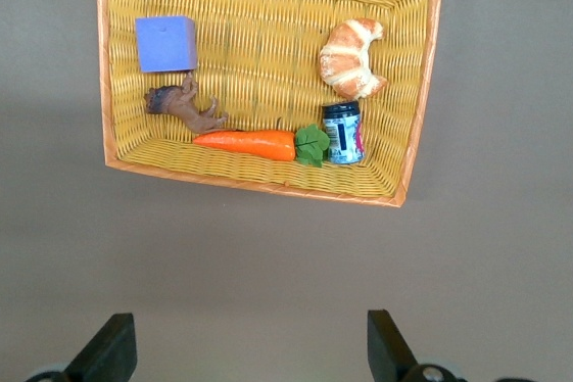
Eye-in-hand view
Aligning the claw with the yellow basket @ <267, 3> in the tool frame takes 0.1 cm left and 23.8 cm up.
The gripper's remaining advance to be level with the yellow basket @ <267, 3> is 37.6 cm.
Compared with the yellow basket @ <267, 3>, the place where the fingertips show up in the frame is lower.
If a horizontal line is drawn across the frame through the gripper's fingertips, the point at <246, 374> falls below it.
